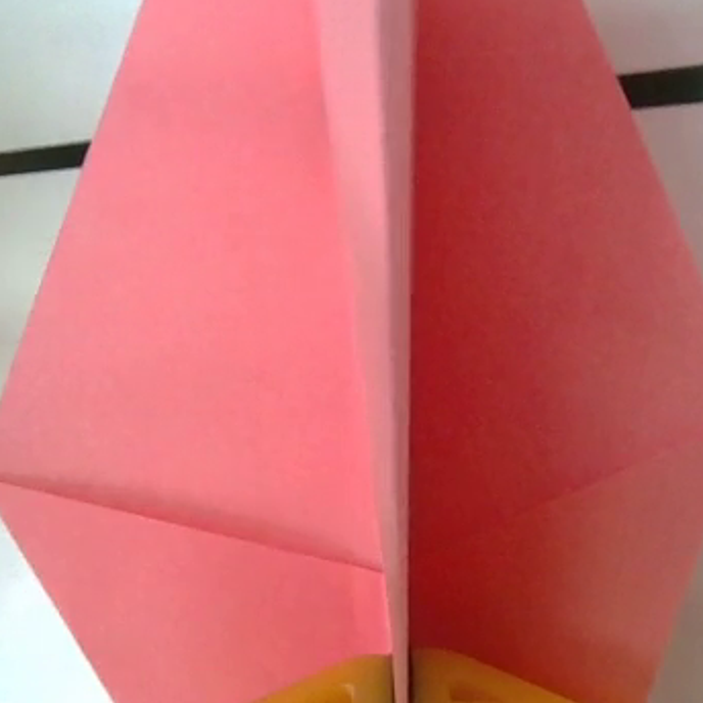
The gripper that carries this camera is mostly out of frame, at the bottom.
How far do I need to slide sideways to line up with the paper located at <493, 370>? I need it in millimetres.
right 9
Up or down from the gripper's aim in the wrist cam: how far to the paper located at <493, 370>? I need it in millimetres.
up 38
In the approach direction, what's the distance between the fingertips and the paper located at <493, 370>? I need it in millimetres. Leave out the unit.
8
